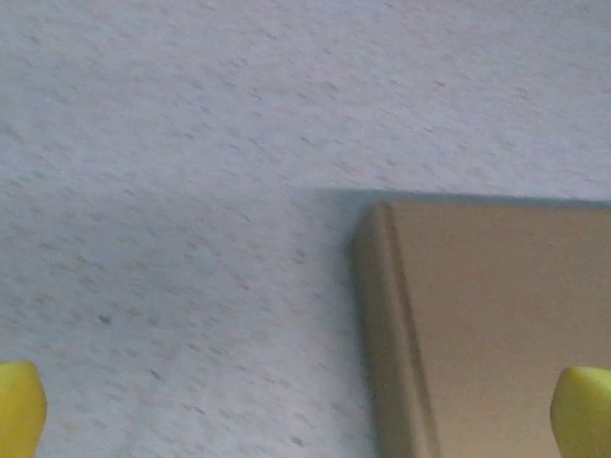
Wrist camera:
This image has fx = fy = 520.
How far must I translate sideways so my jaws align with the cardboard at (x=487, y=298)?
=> Centering the tool tip on the cardboard at (x=487, y=298) calls for a sideways translation of 3.9 inches to the right.
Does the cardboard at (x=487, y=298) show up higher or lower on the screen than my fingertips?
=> In the photo, the cardboard at (x=487, y=298) appears higher than the fingertips.
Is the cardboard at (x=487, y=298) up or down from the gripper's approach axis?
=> In gripper coordinates, the vertical direction toward the cardboard at (x=487, y=298) is down.
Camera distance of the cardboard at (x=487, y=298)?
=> The cardboard at (x=487, y=298) is at a depth of 10.4 inches.
